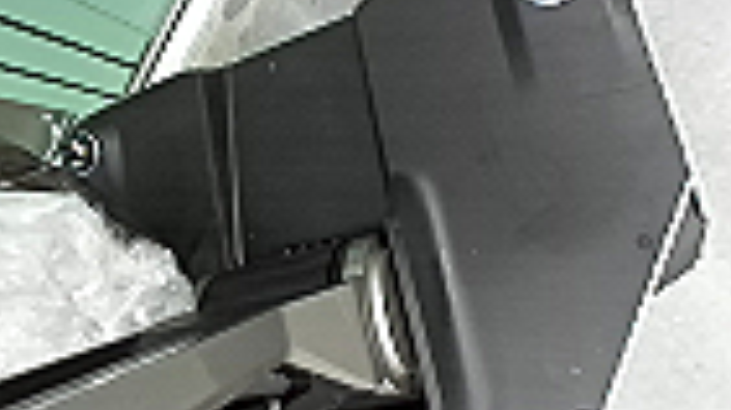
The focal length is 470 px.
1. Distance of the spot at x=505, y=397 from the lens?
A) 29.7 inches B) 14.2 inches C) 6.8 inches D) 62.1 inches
B
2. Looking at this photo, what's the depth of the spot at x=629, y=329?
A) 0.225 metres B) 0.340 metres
B
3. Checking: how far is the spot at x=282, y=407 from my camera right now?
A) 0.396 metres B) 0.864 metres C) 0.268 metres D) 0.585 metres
C
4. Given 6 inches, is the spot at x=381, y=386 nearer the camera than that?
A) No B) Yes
A
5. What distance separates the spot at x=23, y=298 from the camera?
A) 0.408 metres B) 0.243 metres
B
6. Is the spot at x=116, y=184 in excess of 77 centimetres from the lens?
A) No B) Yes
A
